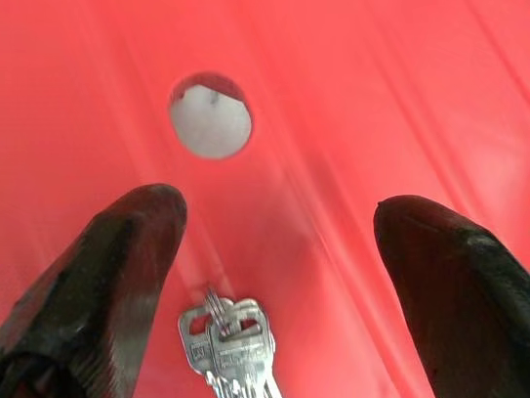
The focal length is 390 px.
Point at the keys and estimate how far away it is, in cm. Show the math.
Position in the image: (234, 351)
Opposite edges: (195, 371), (275, 349)
Apparent size = √((275 − 195)² + (371 − 349)²) = 83 px
True size ≈ 2.4 cm
Distance from the camera = focal length × true size ÷ apparent size = 390 × 2.4 ÷ 83 = 11.3 cm
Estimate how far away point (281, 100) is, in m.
0.142
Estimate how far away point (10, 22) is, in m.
0.143
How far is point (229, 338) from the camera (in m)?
0.117
